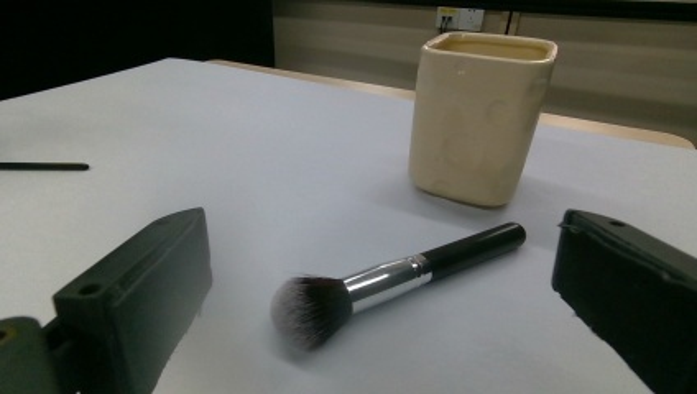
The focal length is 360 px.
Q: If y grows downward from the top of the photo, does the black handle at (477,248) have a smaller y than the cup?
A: No
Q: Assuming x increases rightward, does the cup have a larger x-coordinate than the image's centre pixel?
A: Yes
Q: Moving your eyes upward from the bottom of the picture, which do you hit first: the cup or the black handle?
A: The black handle
